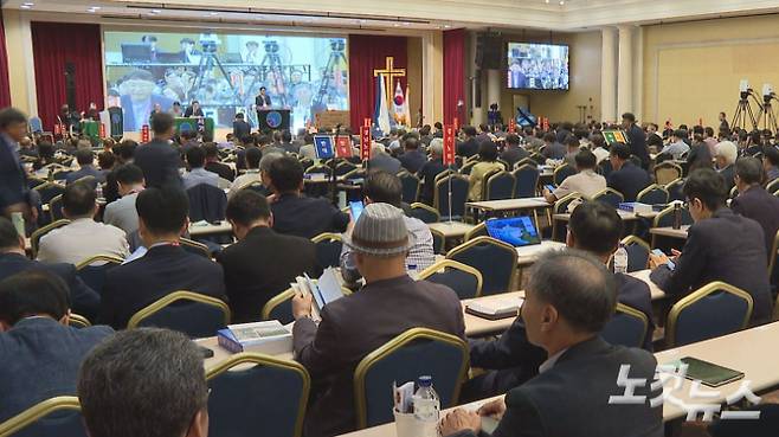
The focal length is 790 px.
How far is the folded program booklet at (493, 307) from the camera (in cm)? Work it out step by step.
Opposite edges: (465, 311), (520, 306)
True span ≈ 26.0 cm
Span in pixels = sqrt((520 - 465)^2 + (311 - 306)^2) = 55 px
Distance from the camera = focal length * true span / span in pixels = 790 * 26.0 / 55 = 373.5 cm
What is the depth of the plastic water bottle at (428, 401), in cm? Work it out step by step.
Opposite edges: (426, 375), (426, 421)
True span ≈ 12.9 cm
Span in pixels = 421 - 375 = 46 px
Distance from the camera = focal length * true span / span in pixels = 790 * 12.9 / 46 = 221.5 cm
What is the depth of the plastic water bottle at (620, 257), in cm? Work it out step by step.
Opposite edges: (621, 244), (621, 273)
True span ≈ 15.7 cm
Span in pixels = 273 - 244 = 29 px
Distance from the camera = focal length * true span / span in pixels = 790 * 15.7 / 29 = 427.7 cm
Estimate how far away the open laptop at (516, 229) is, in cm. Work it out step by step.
Opposite edges: (487, 233), (537, 230)
True span ≈ 33.0 cm
Span in pixels = sqrt((537 - 487)^2 + (233 - 230)^2) = 50 px
Distance from the camera = focal length * true span / span in pixels = 790 * 33.0 / 50 = 521.4 cm
